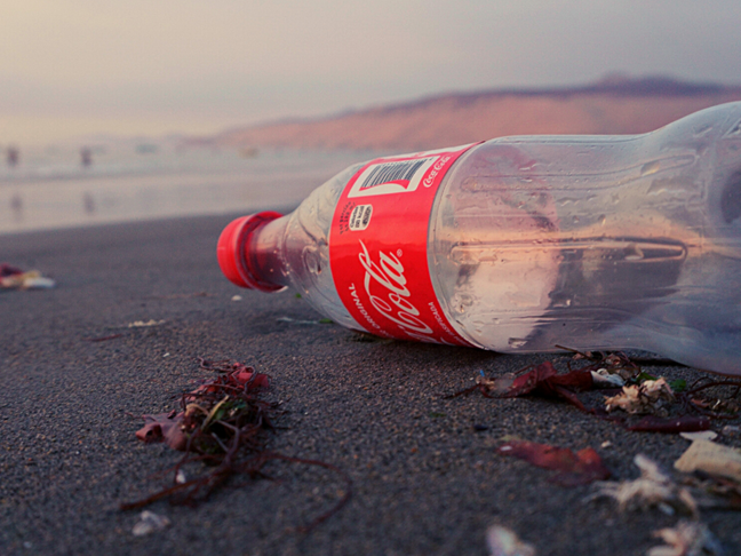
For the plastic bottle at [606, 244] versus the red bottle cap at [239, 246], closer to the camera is the plastic bottle.
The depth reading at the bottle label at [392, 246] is 0.258 m.
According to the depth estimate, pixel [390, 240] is 0.259 m from the camera.
